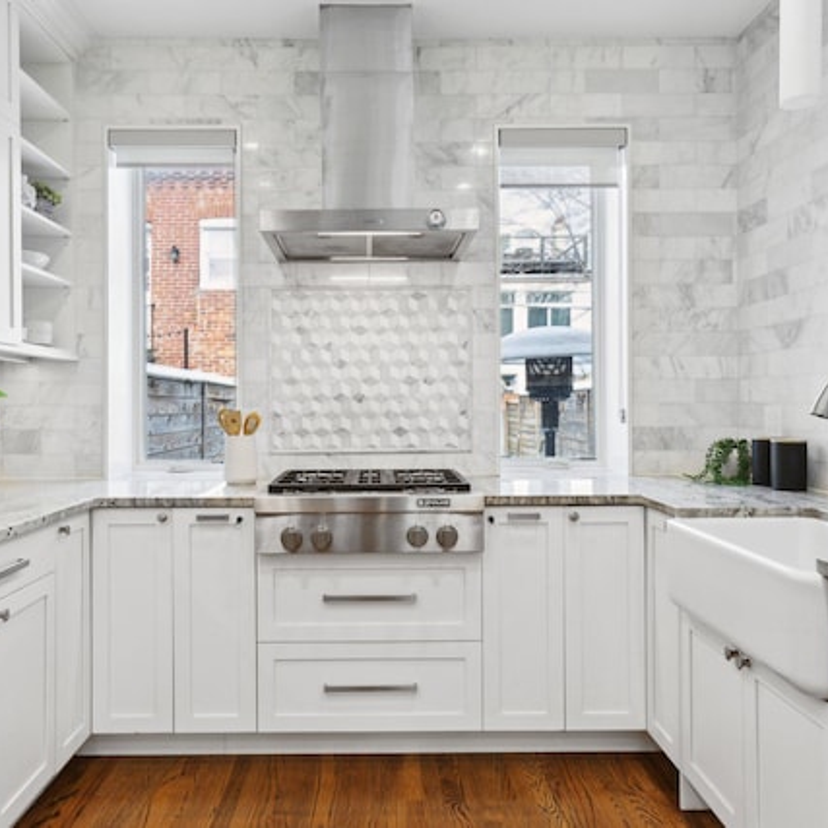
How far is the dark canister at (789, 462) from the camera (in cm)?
256.6
